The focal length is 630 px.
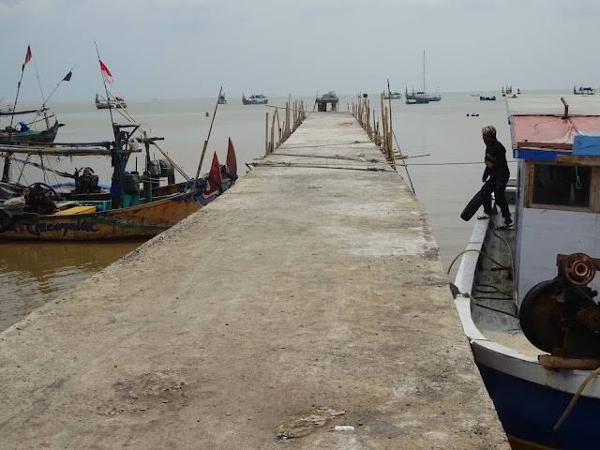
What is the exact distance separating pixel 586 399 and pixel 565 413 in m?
0.27

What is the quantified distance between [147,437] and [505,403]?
131 inches

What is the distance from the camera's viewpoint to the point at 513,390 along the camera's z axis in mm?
4773

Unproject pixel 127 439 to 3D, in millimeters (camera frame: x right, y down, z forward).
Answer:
(-672, 837, 2479)

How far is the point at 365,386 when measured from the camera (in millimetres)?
2887

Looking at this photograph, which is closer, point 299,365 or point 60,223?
point 299,365

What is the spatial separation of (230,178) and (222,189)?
27.9 inches

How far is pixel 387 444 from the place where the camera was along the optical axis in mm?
2430

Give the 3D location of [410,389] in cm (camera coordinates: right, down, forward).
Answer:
(50, 74, 285)

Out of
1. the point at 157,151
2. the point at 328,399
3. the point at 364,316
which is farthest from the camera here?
the point at 157,151

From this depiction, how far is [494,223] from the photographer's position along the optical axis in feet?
29.5

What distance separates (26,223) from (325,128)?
32.6 feet

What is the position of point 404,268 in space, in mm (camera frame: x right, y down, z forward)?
(749, 312, 4543)

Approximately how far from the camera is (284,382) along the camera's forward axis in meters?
2.93

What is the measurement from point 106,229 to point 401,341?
1137 cm

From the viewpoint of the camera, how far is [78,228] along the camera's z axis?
13.7m

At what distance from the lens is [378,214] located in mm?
6418

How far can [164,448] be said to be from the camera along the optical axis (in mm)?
2424

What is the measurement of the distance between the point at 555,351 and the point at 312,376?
203 centimetres

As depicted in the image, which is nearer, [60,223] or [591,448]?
[591,448]

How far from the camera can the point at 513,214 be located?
31.3 feet

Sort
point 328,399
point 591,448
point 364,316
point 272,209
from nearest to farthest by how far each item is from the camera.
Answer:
point 328,399
point 364,316
point 591,448
point 272,209

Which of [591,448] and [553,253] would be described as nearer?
[591,448]
